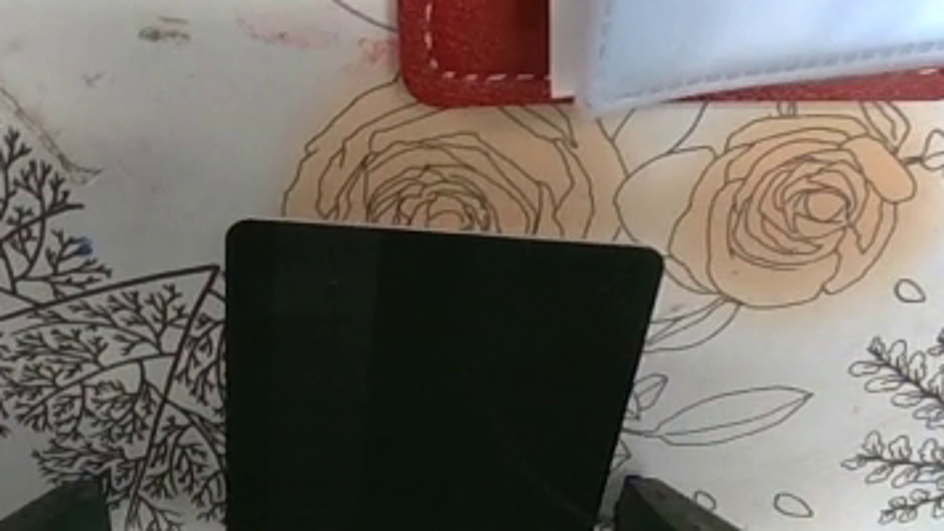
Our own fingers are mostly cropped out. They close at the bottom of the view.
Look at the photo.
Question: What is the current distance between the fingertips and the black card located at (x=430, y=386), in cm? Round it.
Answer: 2 cm away.

